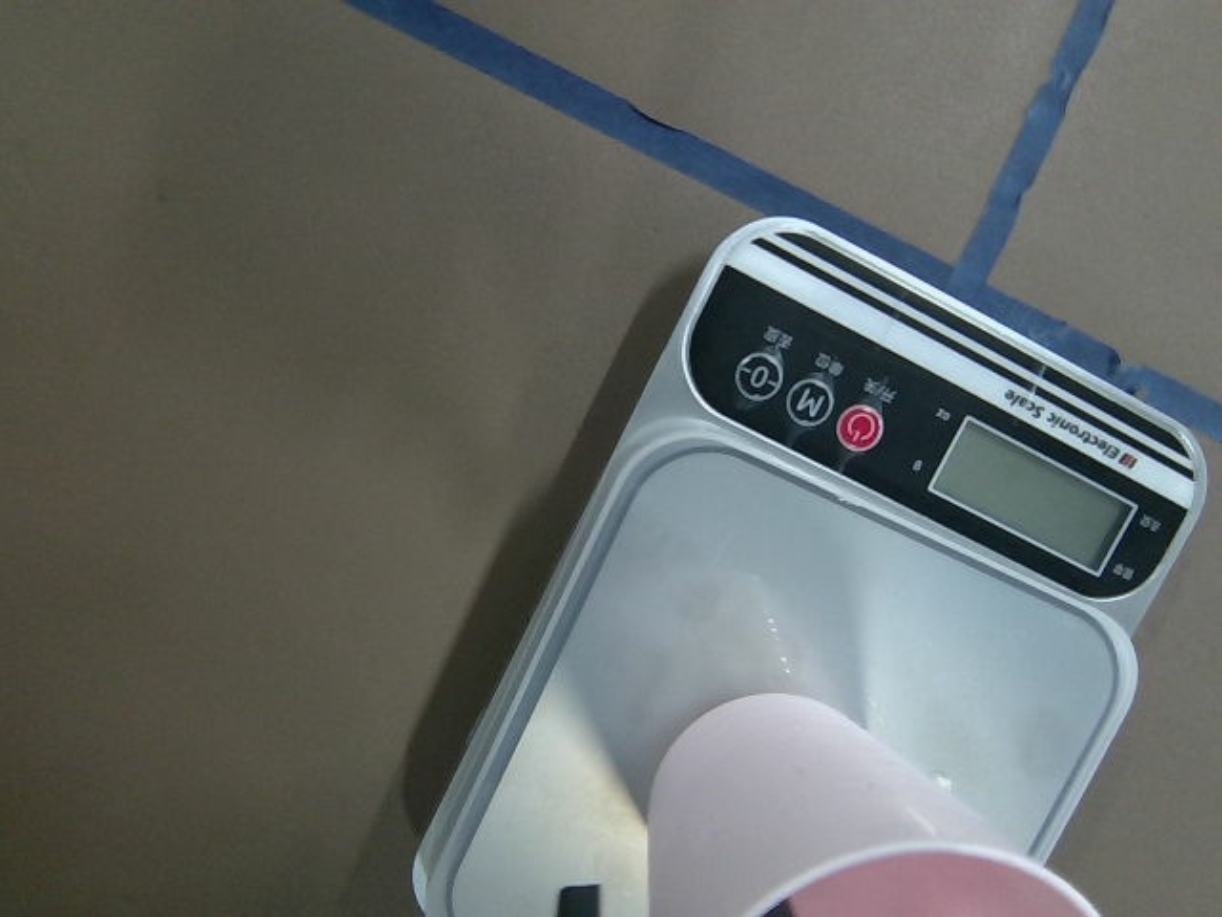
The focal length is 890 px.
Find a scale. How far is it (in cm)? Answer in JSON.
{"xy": [867, 505], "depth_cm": 21.4}
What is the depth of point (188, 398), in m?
0.228
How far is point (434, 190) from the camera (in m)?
0.225
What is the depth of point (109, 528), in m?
0.231
